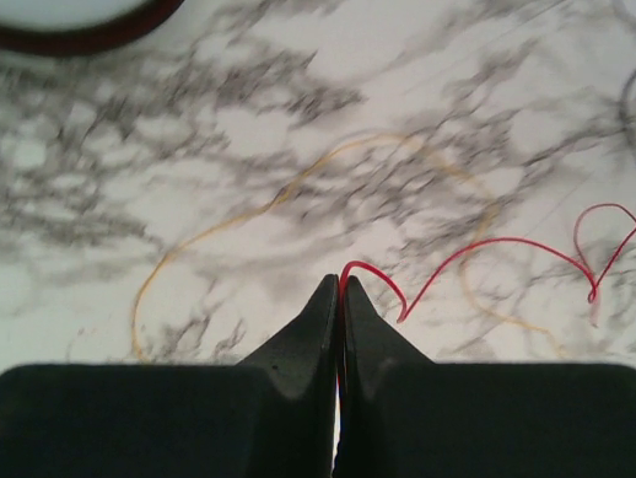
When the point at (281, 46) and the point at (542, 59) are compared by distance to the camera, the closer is the point at (281, 46).
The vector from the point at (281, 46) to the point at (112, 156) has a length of 15.8 cm.
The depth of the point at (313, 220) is 38.2 cm.
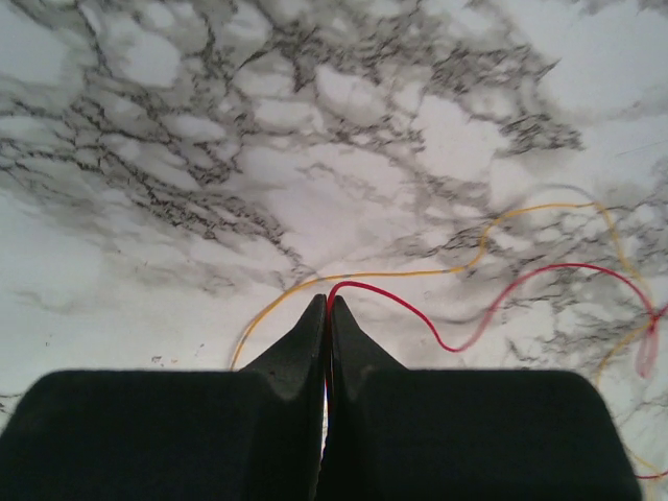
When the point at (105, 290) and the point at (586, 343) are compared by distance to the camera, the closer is the point at (105, 290).
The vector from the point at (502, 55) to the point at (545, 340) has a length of 18.3 cm.
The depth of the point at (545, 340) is 27.4 cm.
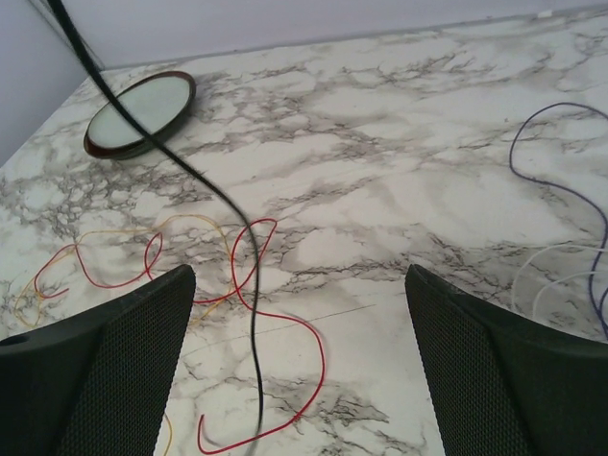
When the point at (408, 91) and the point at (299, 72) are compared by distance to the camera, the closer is the point at (408, 91).
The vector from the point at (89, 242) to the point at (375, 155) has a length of 37.6 cm.
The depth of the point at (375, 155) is 40.8 cm.
